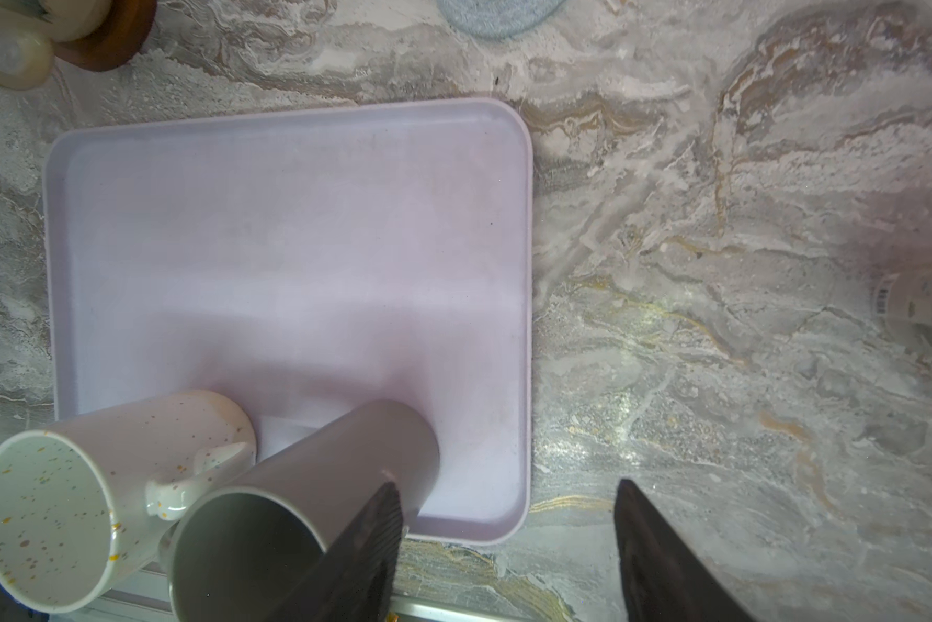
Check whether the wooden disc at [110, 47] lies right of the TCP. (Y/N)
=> N
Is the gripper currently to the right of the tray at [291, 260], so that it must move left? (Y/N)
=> Y
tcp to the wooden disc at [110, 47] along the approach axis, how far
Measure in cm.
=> 25.2 cm
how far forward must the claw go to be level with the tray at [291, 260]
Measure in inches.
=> 7.1 in
